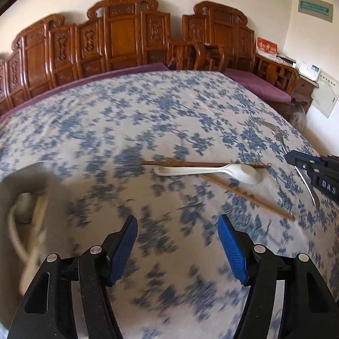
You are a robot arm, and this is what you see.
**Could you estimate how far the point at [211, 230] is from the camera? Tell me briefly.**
6.5 in from the camera.

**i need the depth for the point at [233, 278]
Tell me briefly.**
5.0 in.

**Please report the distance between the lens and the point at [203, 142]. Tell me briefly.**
10.3 in, roughly.

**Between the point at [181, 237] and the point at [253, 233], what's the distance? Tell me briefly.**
I get 3.4 in.

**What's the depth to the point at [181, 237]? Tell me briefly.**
The point at [181, 237] sits about 6.3 in away.

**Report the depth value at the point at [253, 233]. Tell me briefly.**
Around 6.3 in.

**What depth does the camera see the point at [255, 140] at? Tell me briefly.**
The camera is 10.9 in from the point at [255, 140].

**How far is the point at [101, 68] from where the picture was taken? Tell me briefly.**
36.4 in.

